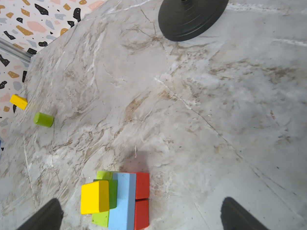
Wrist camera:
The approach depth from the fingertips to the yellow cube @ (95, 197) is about 0.058m.
